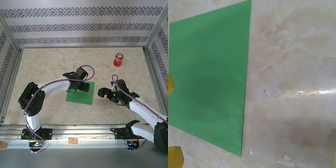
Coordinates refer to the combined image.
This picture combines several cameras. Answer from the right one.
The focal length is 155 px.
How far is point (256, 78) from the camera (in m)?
0.183
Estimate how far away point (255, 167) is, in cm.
18.9
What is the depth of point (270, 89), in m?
0.173
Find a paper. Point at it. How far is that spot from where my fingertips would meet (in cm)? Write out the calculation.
Where the fingertips would meet: pixel (258, 153), depth ≈ 9.3 cm
Paper: pixel (208, 74), depth ≈ 23.1 cm
Forward = object depth - fingertip depth = 23.1 - 9.3 = 13.8 cm
Right of the fingertips ≈ -7.4 cm
Down from the fingertips ≈ -6.7 cm
Straight-line distance = √(forward² + right² + down²) = √(13.8² + (-7.4)² + (-6.7)²) = 17.0 cm
